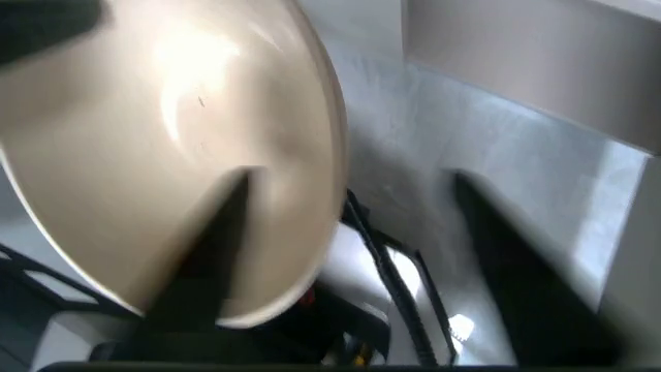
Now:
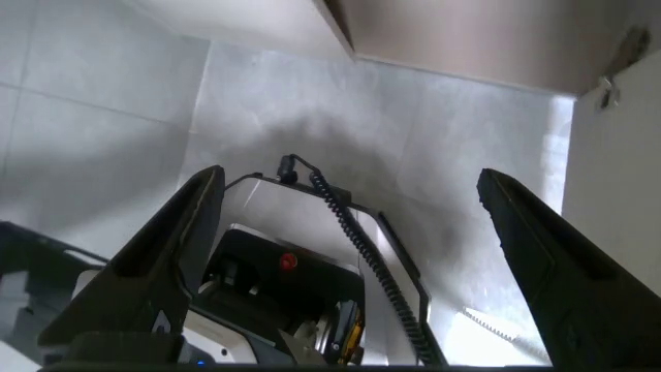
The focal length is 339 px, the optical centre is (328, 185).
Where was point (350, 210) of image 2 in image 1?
[388, 251]
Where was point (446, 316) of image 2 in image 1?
hidden
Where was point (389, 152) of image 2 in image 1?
[418, 169]
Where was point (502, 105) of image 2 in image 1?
[551, 140]
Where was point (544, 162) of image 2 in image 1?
[585, 209]
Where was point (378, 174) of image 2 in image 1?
[401, 190]
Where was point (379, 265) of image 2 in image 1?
[412, 316]
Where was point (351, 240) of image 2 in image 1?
[384, 284]
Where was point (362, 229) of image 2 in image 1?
[398, 274]
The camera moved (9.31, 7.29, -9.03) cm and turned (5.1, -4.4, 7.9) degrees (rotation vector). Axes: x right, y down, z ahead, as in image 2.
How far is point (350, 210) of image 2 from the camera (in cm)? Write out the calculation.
Match in image 1: (388, 251)
Lens distortion: small
With the camera's turn undone = (388, 251) rotated by (-5.1, 4.4, -7.9) degrees = (428, 273)
Parallax in x = 428 - 350 = 78 px
Pixels from centre = 428 - 328 = 100 px
Depth = (focal length * move right - pixels from centre * move ahead) / parallax = (339 * 9.31 - 100 * (-9.03)) / 78 = (3156.09 - (-903)) / 78 = 4059.09 / 78 = 52.0 cm
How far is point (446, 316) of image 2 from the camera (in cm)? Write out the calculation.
Match in image 1: hidden, so can't triangulate
Estimated depth: about 73.8 cm
